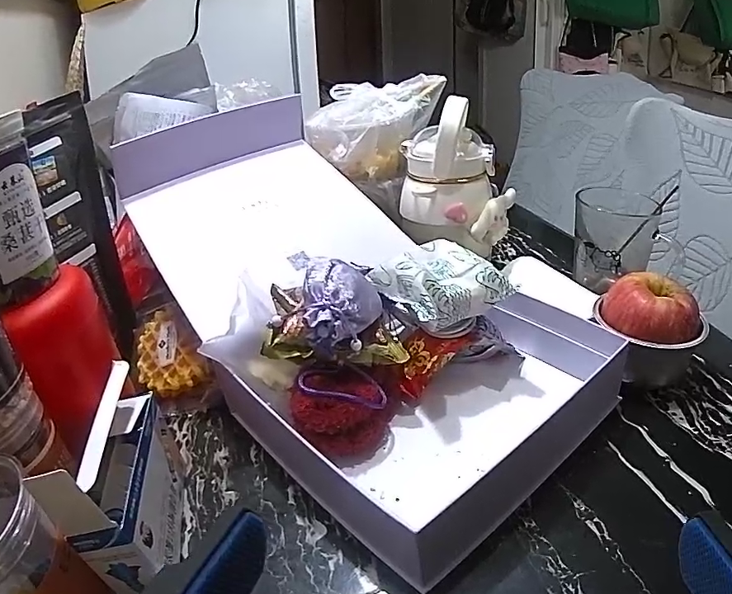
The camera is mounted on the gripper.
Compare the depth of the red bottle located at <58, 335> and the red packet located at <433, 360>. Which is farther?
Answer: red packet
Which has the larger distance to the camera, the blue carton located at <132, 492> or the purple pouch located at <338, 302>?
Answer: purple pouch
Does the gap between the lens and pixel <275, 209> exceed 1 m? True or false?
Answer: False
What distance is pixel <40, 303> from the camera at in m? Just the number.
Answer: 0.280
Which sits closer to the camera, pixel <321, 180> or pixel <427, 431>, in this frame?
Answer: pixel <427, 431>
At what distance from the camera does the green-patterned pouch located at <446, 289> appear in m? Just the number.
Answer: 0.355
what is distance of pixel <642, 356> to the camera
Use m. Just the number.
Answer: 0.334
